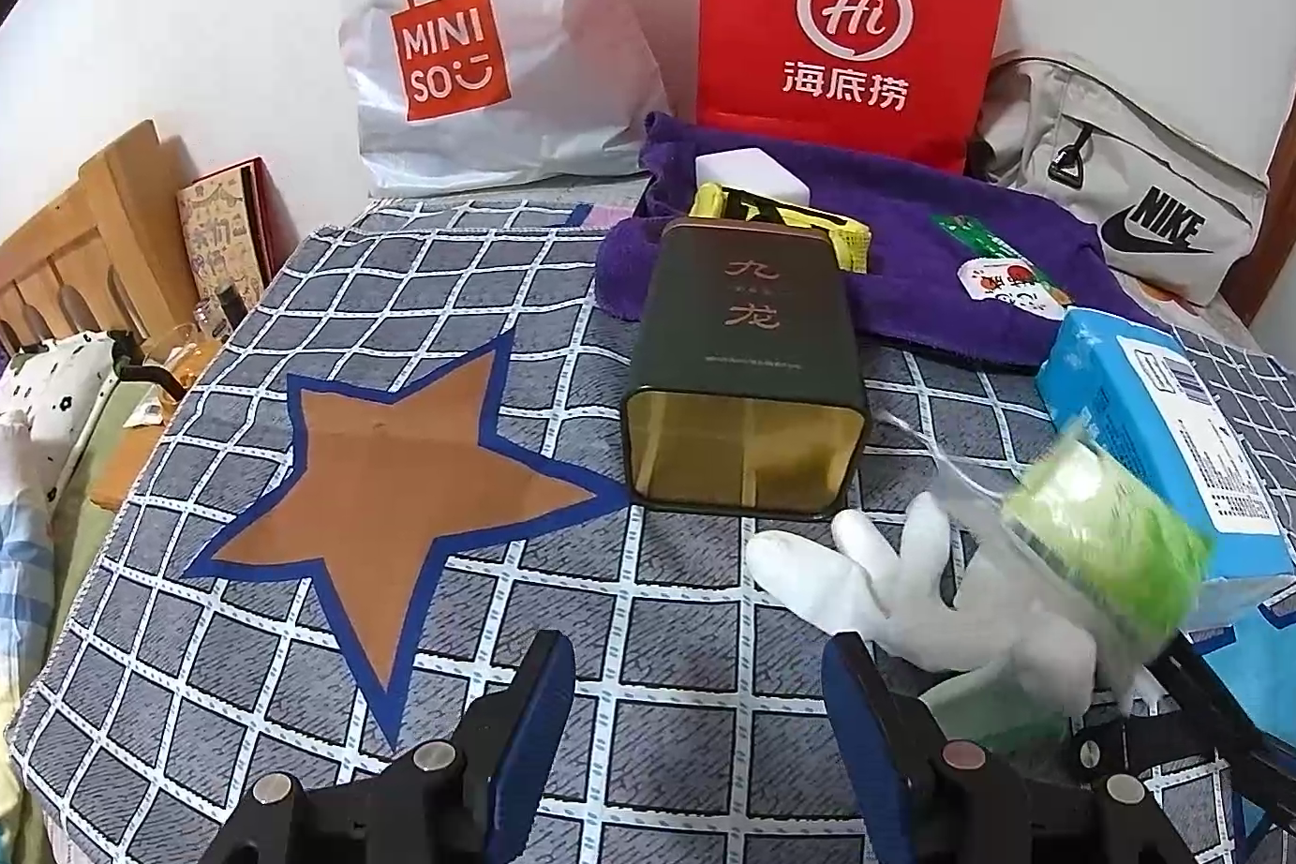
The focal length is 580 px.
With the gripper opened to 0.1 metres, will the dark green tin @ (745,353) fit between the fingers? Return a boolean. True
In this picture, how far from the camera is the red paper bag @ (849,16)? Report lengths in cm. Approximately 29.6 centimetres
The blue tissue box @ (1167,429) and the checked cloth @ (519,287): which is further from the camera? The checked cloth
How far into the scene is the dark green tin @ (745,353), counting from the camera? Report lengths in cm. Approximately 18.0 centimetres
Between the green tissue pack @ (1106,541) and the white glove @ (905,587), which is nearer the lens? The green tissue pack
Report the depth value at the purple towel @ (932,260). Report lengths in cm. Approximately 34.2 centimetres
